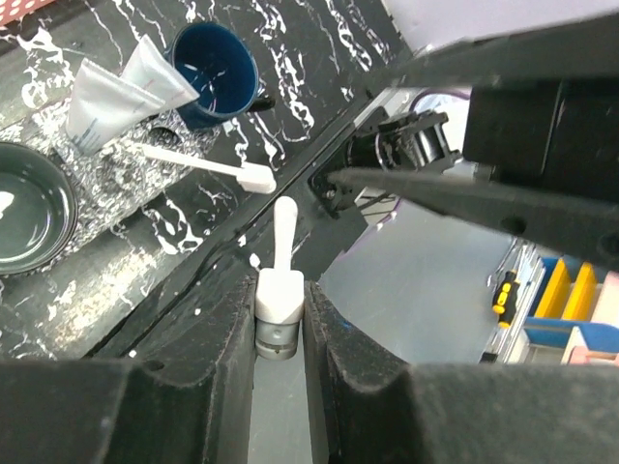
The distance from the spot at column 235, row 344 to the blue cup at column 216, row 72 is 16.3 in.
The distance between the lens and the tray at column 101, row 178 is 12.3 in.
The actual distance between the tray at column 101, row 178 and the spot at column 110, row 334 is close to 6.3 in.
Checking the spot at column 160, row 159 against the blue cup at column 216, row 72, the farther from the camera turns out to be the blue cup at column 216, row 72.
The spot at column 57, row 372 sits 1.3 in from the camera.
The camera's distance to the spot at column 593, row 354 comes out to 81.6 in.
Seen from the camera, the spot at column 574, row 161 lies at a depth of 6.9 in.
